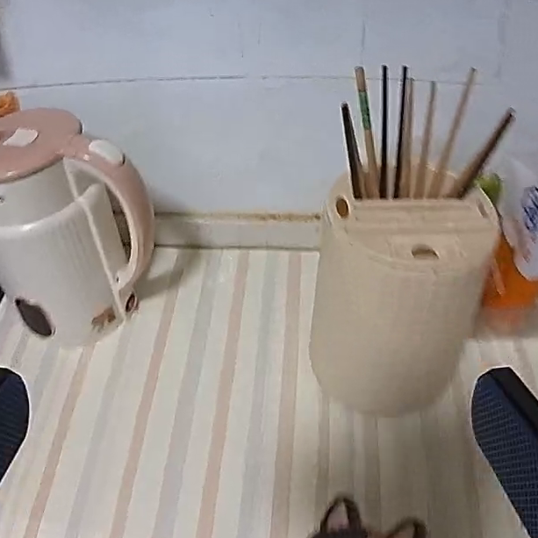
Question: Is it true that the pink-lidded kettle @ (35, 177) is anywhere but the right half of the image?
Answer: yes

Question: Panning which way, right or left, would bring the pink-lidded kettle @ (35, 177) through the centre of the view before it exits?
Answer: left

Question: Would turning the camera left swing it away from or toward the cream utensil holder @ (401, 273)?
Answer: away from

